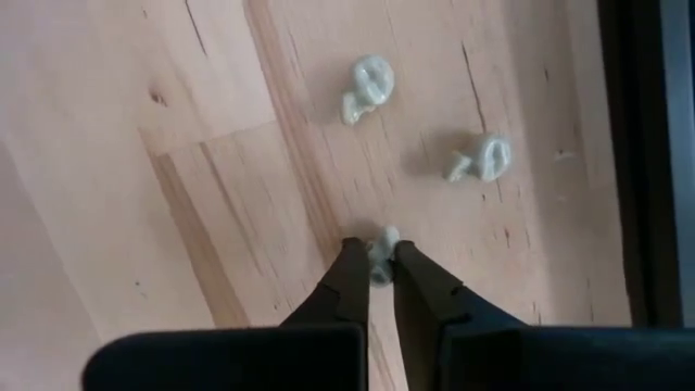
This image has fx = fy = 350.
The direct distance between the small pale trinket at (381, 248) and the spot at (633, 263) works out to 8 centimeters.
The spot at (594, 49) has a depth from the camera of 10 centimeters.
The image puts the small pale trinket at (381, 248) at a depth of 10 centimeters.
